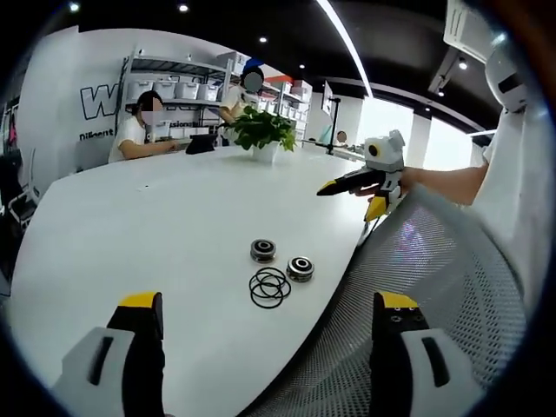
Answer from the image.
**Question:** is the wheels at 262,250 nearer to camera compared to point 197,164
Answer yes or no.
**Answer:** Yes.

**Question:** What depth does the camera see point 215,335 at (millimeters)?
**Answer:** Approx. 162 mm.

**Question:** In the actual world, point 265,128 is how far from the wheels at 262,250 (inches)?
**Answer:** Approx. 30.3 in.

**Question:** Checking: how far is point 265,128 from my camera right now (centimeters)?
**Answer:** Approx. 87.8 cm.

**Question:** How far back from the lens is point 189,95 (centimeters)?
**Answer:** Approx. 184.8 cm.

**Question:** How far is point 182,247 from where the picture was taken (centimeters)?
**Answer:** Approx. 28.8 cm.

